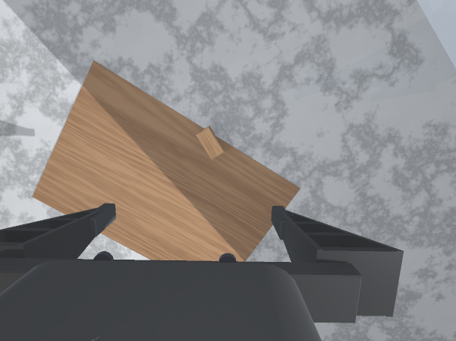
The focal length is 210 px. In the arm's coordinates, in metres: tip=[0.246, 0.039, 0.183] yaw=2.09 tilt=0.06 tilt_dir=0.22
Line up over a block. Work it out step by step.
Block: at (210, 142)
Going straight down, the gripper lands at: (214, 148)
Gap right in the picture ≈ -0.005 m
Gap up in the picture ≈ 0.007 m
Picture right, in the arm's axes = (cos(yaw), sin(yaw)) = (cos(2.09), sin(2.09)) = (-0.496, 0.868)
Picture up, in the arm's axes = (-sin(yaw), cos(yaw)) = (-0.868, -0.496)
Move = gap right × picture right + gap up × picture up = -0.005 × (-0.496, 0.868) + 0.007 × (-0.868, -0.496) = (-0.004, -0.008) m
Goal = tip + move = (0.246, 0.039) + (-0.004, -0.008) = (0.242, 0.031) m
Length of the move = √((-0.004)² + (-0.008)²) = 0.009 m
Lined up to begin with (within 0.02 m)? 0.009 < 0.02, so yes
